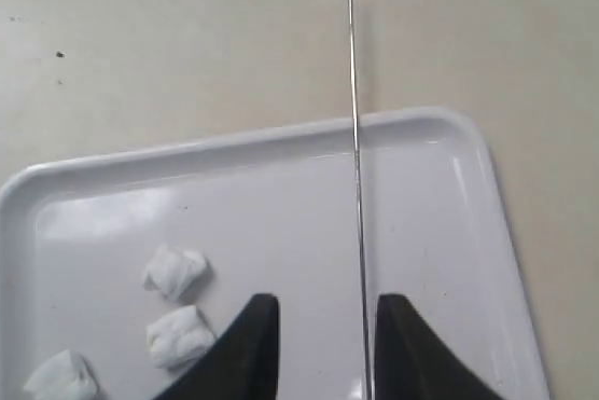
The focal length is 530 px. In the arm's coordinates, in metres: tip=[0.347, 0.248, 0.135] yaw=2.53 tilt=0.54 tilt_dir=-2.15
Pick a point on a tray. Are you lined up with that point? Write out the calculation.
Tray: pixel (261, 200)
Spot straight below the gripper: (331, 309)
Gap right in the image ≈ -0.038 m
Gap up in the image ≈ 0.055 m
Image right, in the arm's axes = (cos(yaw), sin(yaw)) = (cos(2.53), sin(2.53)) = (-0.819, 0.574)
Image up, in the arm's axes = (-sin(yaw), cos(yaw)) = (-0.574, -0.819)
Move = gap right × image right + gap up × image up = -0.038 × (-0.819, 0.574) + 0.055 × (-0.574, -0.819) = (0.000, -0.067) m
Goal = tip + move = (0.347, 0.248) + (0.000, -0.067) = (0.347, 0.181) m
Length of the move = √(0.000² + (-0.067)²) = 0.067 m
Lined up (within 0.02 m)? 0.067 ≥ 0.02, so no
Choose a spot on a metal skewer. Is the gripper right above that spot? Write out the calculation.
Metal skewer: pixel (351, 32)
Spot straight below the gripper: (331, 309)
Gap right in the image ≈ 0.009 m
Gap up in the image ≈ 0.152 m
Image right, in the arm's axes = (cos(yaw), sin(yaw)) = (cos(2.53), sin(2.53)) = (-0.819, 0.574)
Image up, in the arm's axes = (-sin(yaw), cos(yaw)) = (-0.574, -0.819)
Move = gap right × image right + gap up × image up = 0.009 × (-0.819, 0.574) + 0.152 × (-0.574, -0.819) = (-0.095, -0.119) m
Goal = tip + move = (0.347, 0.248) + (-0.095, -0.119) = (0.252, 0.129) m
Length of the move = √((-0.095)² + (-0.119)²) = 0.152 m
Lined up (within 0.02 m)? 0.152 ≥ 0.02, so no
